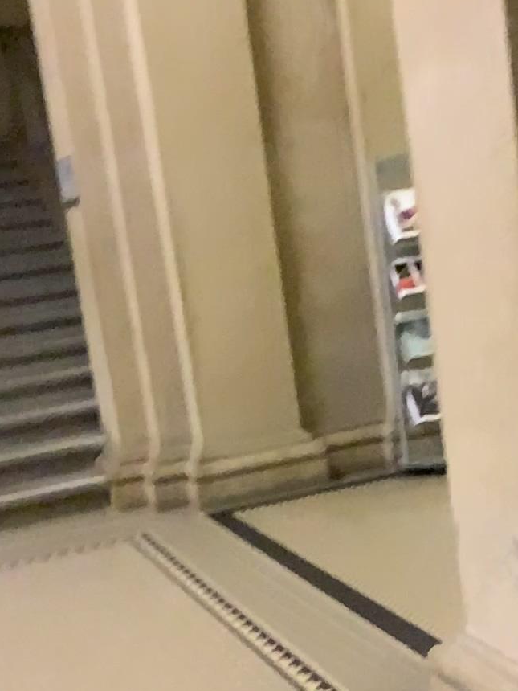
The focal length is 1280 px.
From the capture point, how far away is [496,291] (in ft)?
9.80

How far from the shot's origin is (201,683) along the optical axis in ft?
13.3

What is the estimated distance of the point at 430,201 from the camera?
324 cm

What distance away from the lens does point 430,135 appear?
319cm

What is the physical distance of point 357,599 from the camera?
4.64 metres
